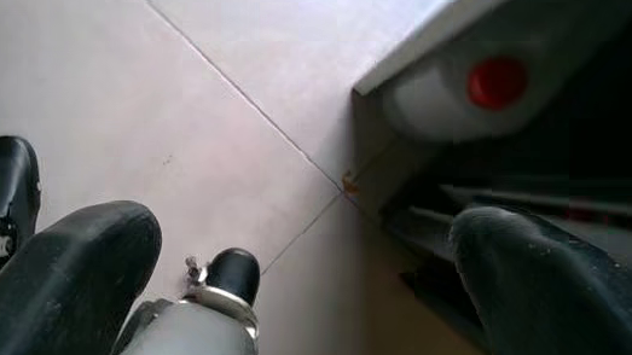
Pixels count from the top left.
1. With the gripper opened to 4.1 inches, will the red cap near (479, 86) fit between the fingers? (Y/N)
Y
